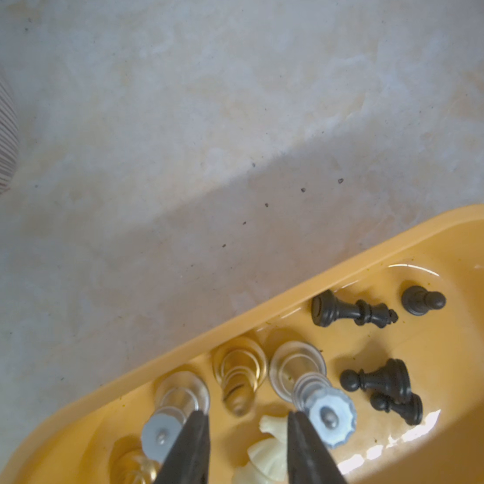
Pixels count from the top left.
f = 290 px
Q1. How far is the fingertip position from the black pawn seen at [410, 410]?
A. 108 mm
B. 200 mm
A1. A

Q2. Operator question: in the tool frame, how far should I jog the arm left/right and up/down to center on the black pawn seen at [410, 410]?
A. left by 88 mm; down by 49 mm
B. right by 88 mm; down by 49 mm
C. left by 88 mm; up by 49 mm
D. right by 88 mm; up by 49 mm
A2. B

